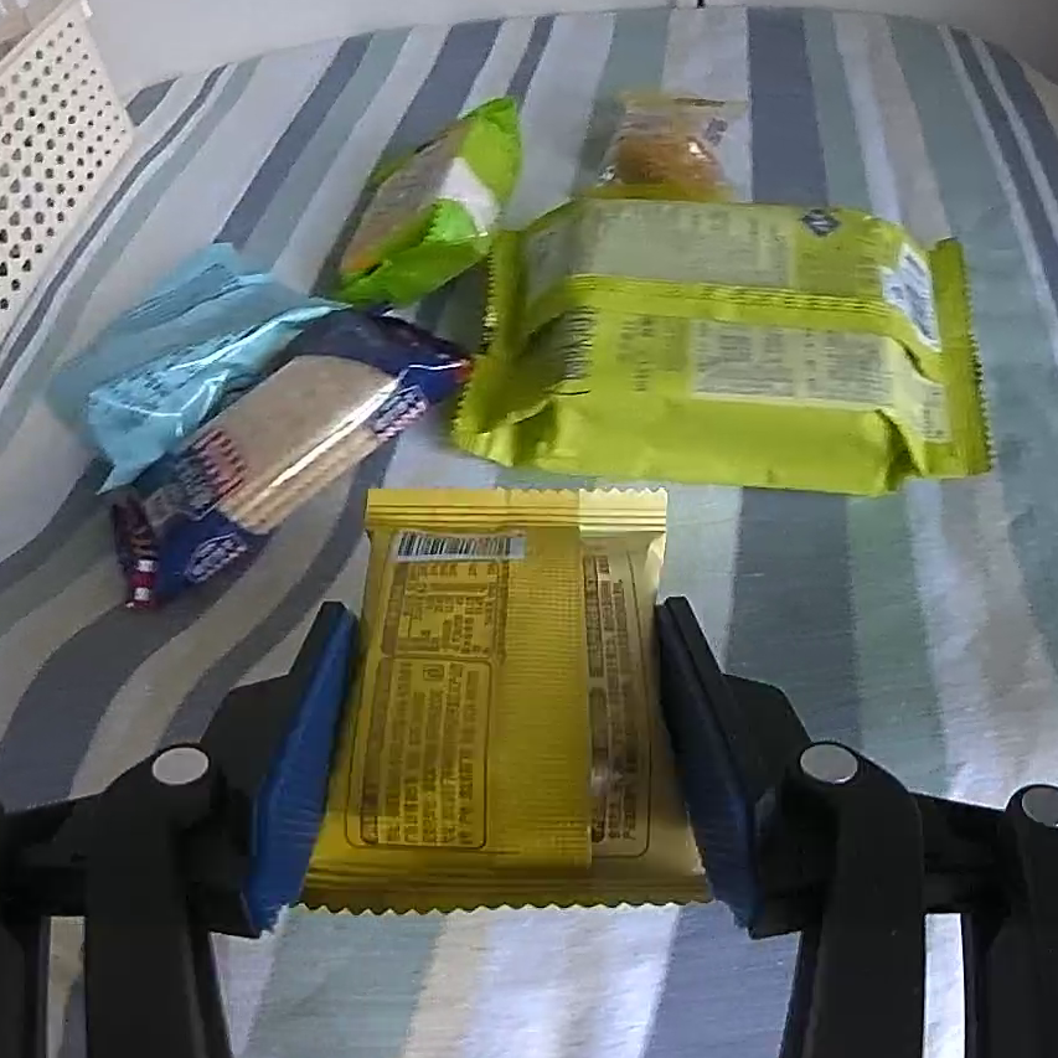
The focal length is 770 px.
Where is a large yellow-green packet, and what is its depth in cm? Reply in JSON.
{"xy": [786, 347], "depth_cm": 17.8}
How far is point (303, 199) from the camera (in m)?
0.321
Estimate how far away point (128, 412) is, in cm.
22.6
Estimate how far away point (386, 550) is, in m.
0.123
